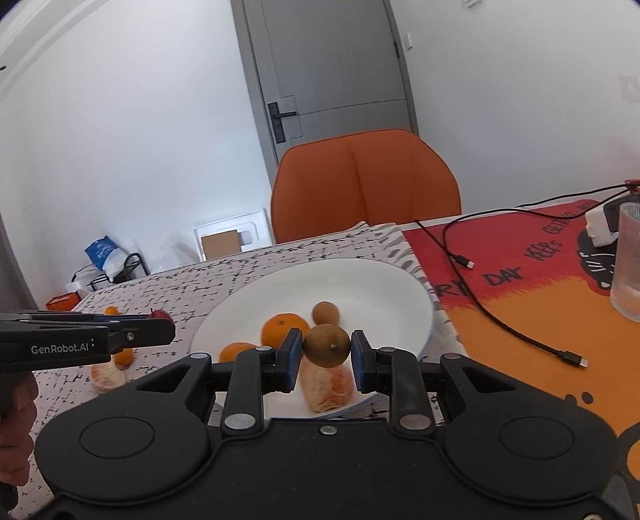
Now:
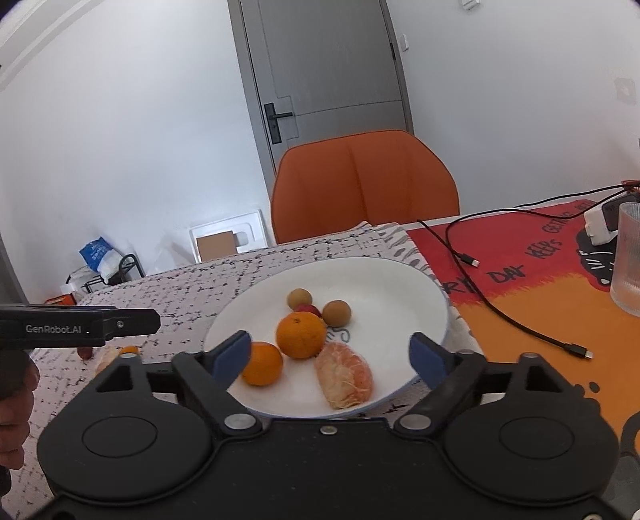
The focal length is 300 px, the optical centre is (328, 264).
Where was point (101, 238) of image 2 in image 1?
[106, 237]
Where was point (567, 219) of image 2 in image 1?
[569, 219]
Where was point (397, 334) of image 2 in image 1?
[383, 336]
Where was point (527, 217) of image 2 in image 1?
[528, 217]
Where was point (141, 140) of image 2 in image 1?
[146, 140]
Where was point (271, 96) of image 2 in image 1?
[275, 95]
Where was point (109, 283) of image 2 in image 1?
[114, 281]
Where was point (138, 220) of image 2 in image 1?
[143, 219]
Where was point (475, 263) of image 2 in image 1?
[470, 265]
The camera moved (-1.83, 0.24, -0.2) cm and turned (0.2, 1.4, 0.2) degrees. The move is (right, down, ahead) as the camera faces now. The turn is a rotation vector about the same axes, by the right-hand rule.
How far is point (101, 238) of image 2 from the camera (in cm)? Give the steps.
Match in image 1: (106, 237)
Lens distortion: too large to triangulate
Depth ≈ 163.0 cm
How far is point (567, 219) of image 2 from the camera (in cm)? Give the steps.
Match in image 1: (569, 219)
Lens distortion: too large to triangulate
Depth ≈ 40.0 cm
